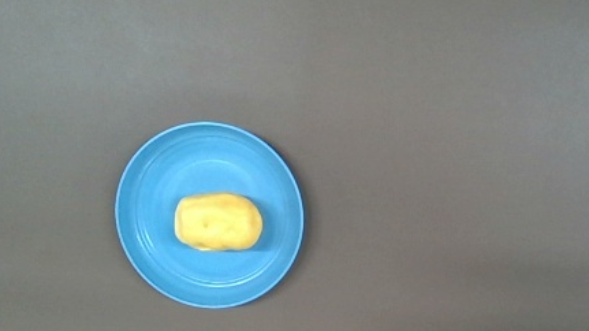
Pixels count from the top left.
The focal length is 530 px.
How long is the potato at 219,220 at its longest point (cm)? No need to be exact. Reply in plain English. It comes to about 9 centimeters.
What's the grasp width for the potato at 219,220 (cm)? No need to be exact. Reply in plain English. Probably around 6 centimeters.
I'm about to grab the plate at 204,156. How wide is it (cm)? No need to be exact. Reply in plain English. Close to 20 centimeters.
